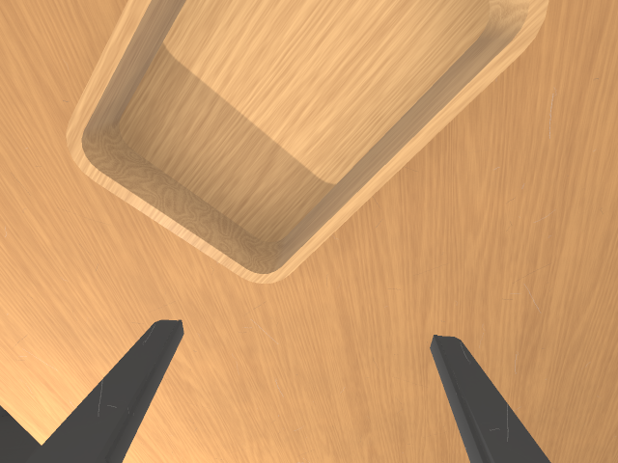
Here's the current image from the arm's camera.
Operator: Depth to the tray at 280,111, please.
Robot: 18.9 cm
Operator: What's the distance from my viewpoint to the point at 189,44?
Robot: 17.4 cm
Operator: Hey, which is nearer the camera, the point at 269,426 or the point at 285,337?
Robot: The point at 285,337
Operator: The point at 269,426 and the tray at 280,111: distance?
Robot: 30.2 cm
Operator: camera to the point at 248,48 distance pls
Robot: 17.4 cm
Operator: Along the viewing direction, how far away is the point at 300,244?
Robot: 19.4 cm
